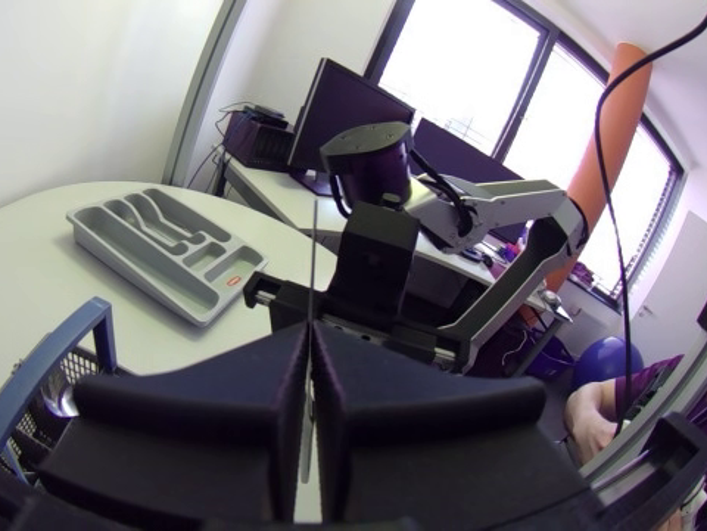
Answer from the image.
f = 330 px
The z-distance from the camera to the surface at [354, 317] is 21.8cm.
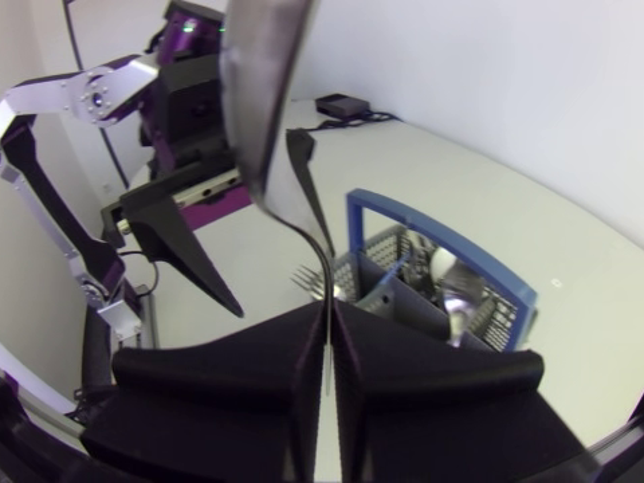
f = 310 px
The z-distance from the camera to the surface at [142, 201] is 16.1cm.
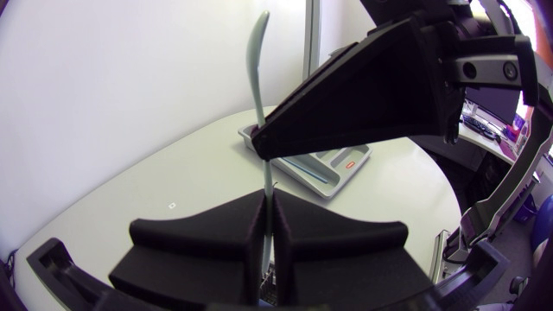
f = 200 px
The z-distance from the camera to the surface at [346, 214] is 41.5cm.
